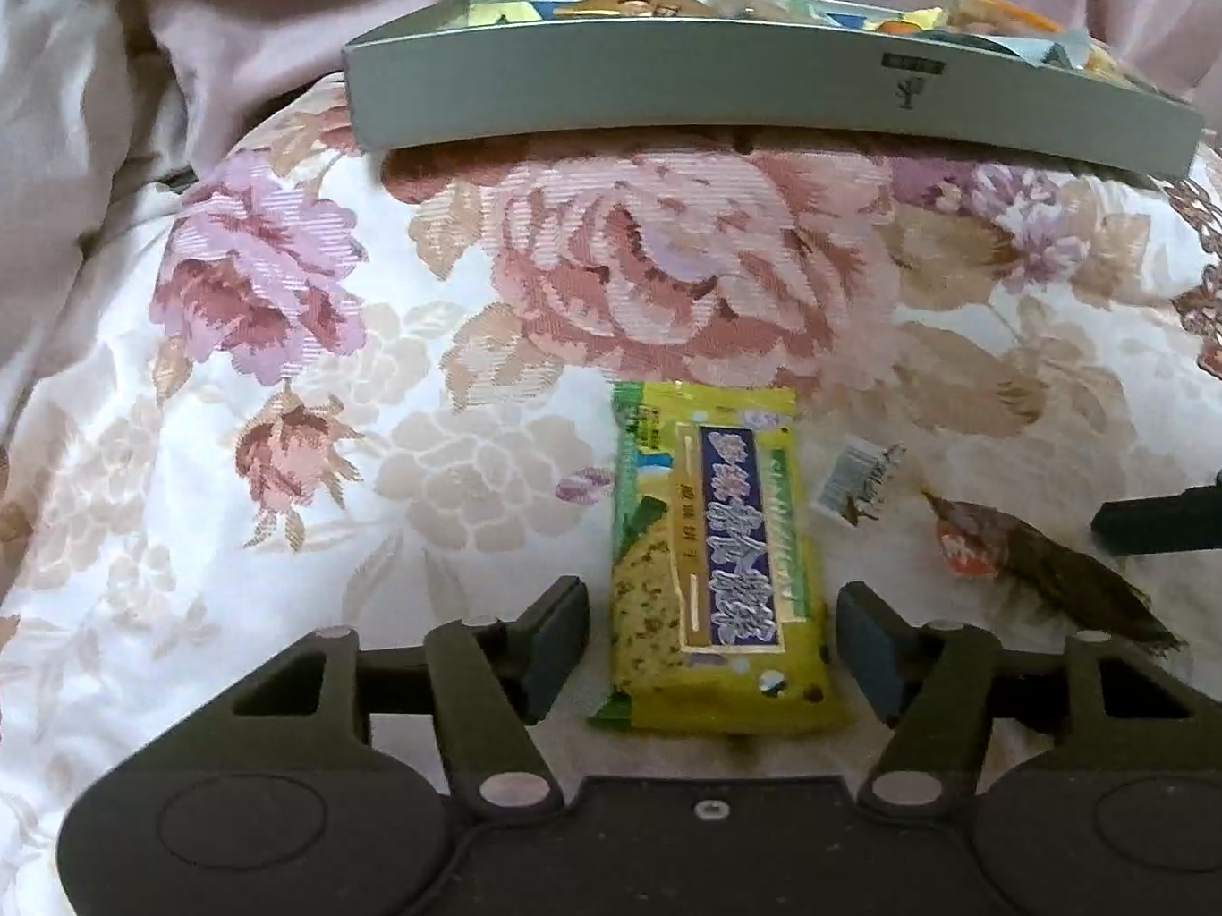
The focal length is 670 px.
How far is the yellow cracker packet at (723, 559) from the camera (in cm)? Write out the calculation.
Physical size ≈ 4.9 cm
Edges: (614, 553), (813, 565)
Apparent size = √((813 - 614)² + (565 - 553)²) = 199 px
Depth = focal length × physical size / apparent size = 670 × 4.9 / 199 = 16.5 cm
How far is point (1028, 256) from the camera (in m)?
0.242
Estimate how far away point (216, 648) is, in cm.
13.7
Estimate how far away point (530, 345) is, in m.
0.218
